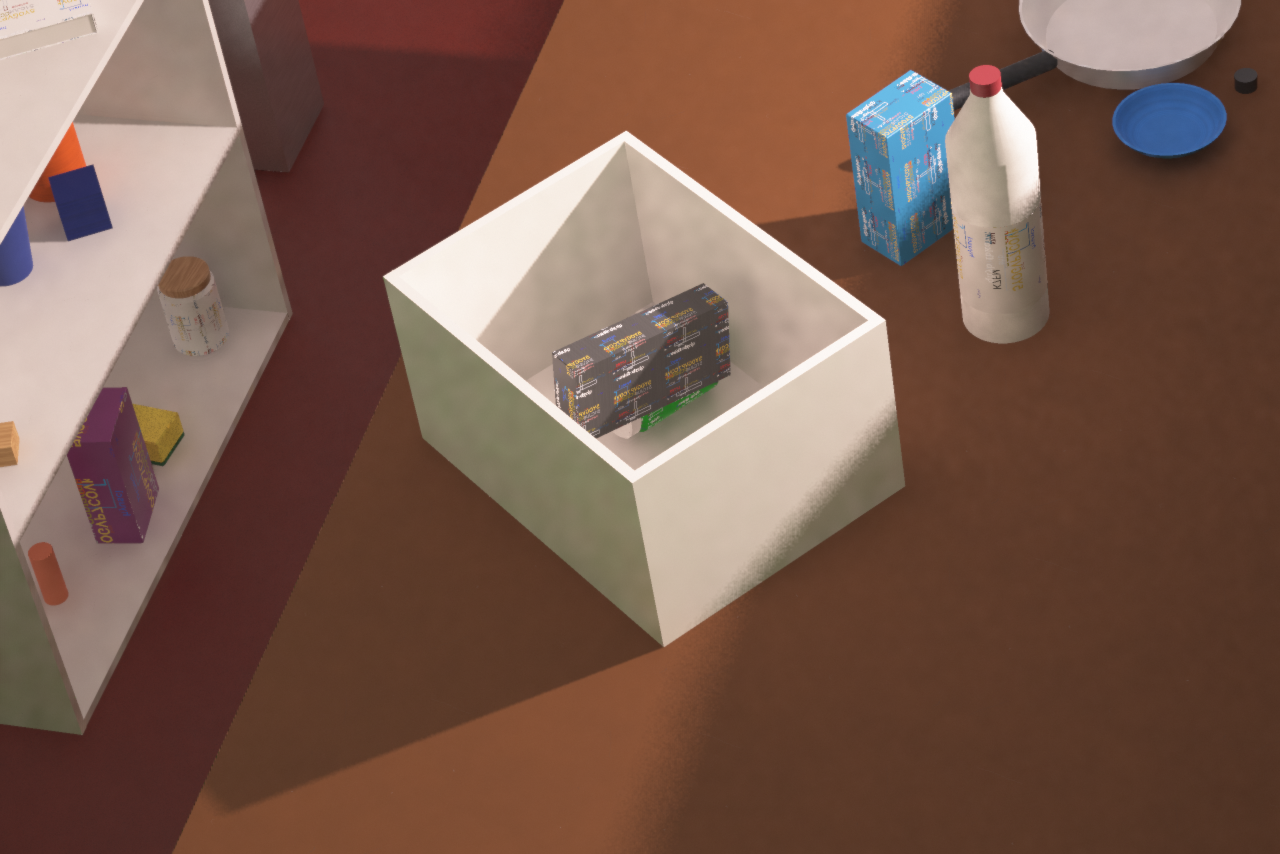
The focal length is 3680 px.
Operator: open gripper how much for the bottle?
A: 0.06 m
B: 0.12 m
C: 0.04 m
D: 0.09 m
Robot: D
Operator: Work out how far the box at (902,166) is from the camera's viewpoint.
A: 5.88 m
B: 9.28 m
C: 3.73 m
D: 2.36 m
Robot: C
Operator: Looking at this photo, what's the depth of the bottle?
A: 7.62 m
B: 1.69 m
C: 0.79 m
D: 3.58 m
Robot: D
